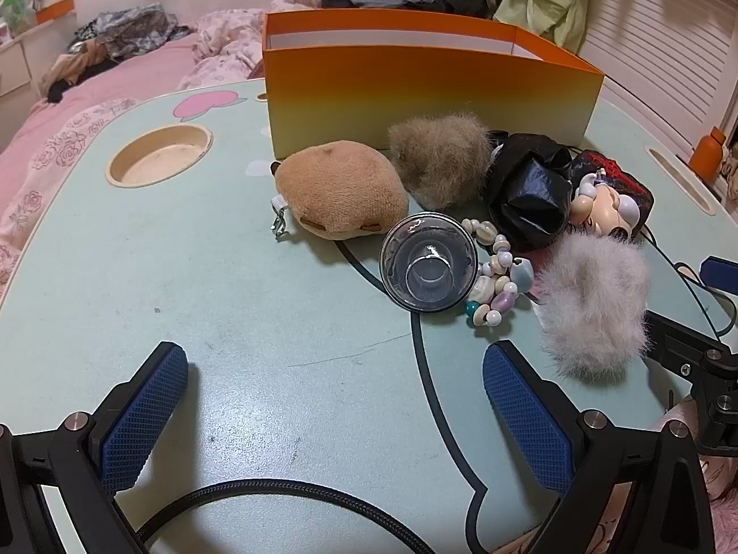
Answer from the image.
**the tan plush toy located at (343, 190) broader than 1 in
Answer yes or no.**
Yes.

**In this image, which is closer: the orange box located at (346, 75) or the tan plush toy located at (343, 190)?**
The tan plush toy.

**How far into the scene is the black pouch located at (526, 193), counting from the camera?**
0.121 m.

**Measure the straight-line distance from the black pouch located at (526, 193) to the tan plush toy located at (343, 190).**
0.073 m.

